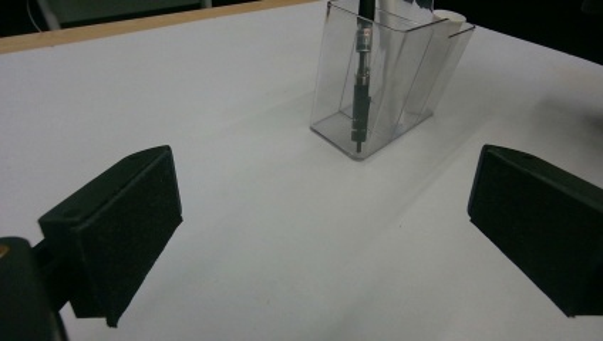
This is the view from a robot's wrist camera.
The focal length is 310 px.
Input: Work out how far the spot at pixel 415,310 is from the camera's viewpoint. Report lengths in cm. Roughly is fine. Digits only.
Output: 16
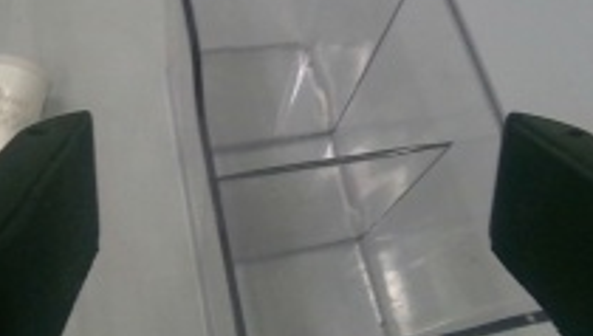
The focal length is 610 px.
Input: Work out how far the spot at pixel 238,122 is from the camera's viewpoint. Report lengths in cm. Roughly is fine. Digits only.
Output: 23
